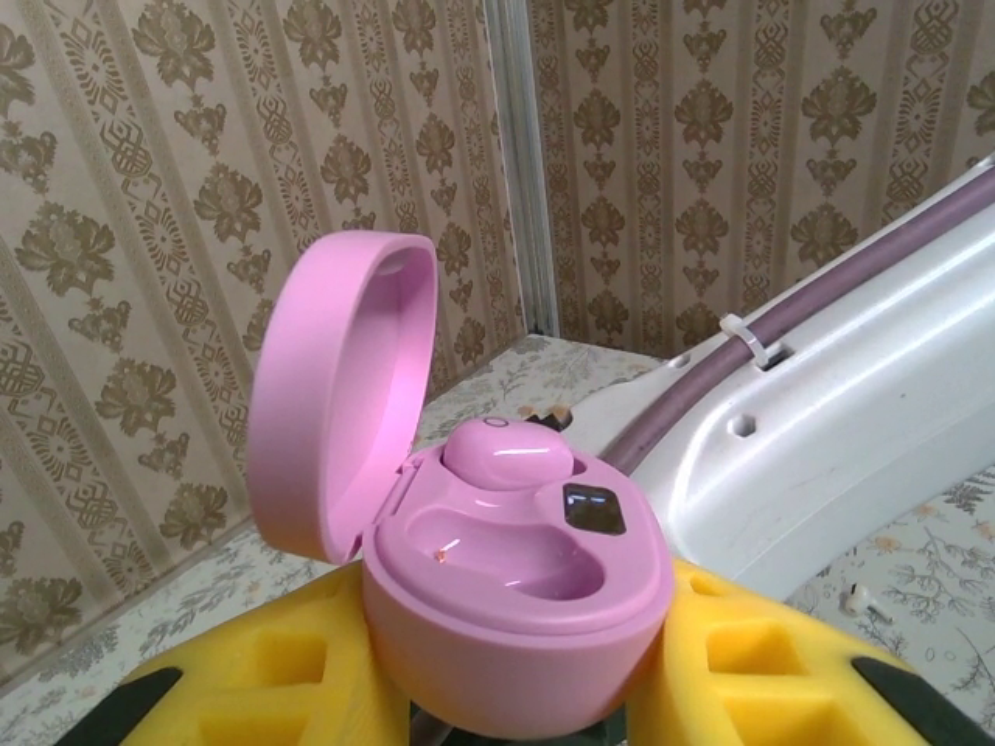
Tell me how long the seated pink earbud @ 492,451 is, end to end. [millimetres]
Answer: 20 mm
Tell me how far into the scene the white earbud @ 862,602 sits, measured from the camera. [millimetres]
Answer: 425 mm
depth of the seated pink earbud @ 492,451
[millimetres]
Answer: 92 mm
